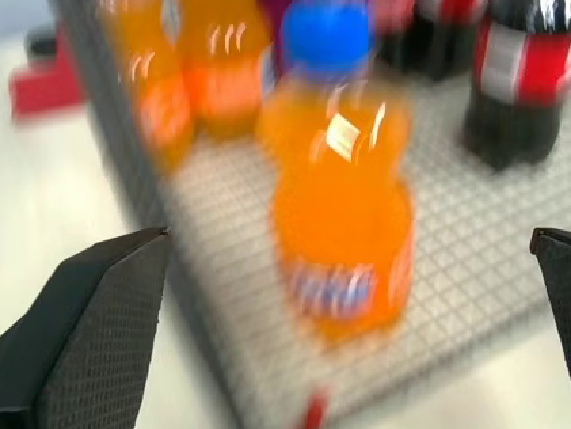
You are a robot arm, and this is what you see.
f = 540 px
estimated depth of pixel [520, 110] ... 30.7 cm
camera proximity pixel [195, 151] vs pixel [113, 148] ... Pixel [113, 148]
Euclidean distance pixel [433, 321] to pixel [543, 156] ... 14.0 cm
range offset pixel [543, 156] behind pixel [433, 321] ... 6.3 cm
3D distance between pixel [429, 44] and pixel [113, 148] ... 29.9 cm
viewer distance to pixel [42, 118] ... 43.4 cm
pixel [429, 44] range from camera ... 38.5 cm
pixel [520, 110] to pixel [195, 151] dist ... 21.1 cm
